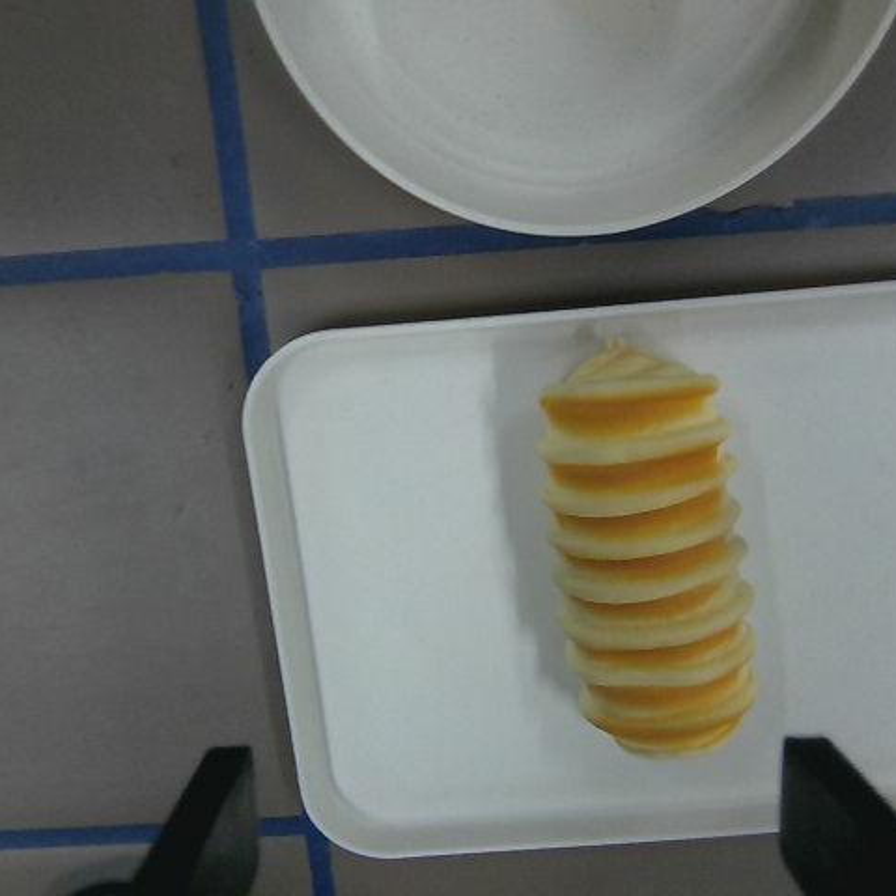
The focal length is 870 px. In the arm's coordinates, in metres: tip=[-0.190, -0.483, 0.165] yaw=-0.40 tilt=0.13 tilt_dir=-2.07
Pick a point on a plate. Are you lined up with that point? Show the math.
Plate: at (878, 402)
Spot straight below the gripper: (485, 494)
Error right in the image ≈ 0.141 m
Error up in the image ≈ 0.032 m
Image right, in the arm's axes = (cos(yaw), sin(yaw)) = (cos(-0.40), sin(-0.40)) = (0.921, -0.389)
Image up, in the arm's axes = (-sin(yaw), cos(yaw)) = (0.389, 0.921)
Move = error right × image right + error up × image up = 0.141 × (0.921, -0.389) + 0.032 × (0.389, 0.921) = (0.142, -0.025) m
Target = tip + move = (-0.190, -0.483) + (0.142, -0.025) = (-0.048, -0.508) m
Length of the move = √(0.142² + (-0.025)²) = 0.144 m
Lined up (within 0.02 m)? 0.144 ≥ 0.02, so no
